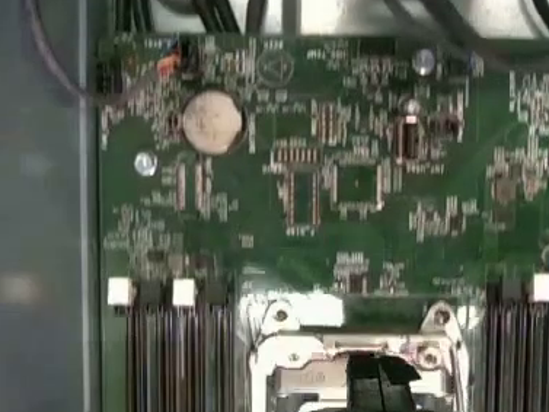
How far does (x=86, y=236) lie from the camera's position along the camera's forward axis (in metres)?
0.202

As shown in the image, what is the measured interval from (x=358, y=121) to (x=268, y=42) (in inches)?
1.60

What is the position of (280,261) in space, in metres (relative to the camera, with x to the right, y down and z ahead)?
(0.002, 0.019, 0.203)

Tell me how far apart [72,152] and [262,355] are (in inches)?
3.64

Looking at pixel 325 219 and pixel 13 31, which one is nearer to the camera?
pixel 13 31

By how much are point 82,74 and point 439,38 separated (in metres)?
0.119

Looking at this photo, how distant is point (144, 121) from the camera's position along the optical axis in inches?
7.96

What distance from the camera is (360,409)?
123 mm

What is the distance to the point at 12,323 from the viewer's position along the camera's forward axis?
6.38 inches

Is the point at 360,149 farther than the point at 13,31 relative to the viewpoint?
Yes

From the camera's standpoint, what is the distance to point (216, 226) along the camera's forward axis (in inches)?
8.03

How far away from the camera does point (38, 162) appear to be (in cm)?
17.2

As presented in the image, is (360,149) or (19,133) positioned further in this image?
(360,149)

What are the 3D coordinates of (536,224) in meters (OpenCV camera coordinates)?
(0.091, 0.007, 0.193)

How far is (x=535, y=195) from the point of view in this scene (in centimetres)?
19.1

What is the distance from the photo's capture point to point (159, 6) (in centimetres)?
21.3

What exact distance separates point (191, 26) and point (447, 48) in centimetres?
9.3

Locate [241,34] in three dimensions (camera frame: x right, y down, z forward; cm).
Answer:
(-1.1, -5.8, 19.5)

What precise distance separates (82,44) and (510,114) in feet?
0.475

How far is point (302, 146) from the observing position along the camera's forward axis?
198mm

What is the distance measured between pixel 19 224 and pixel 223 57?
8.2 centimetres
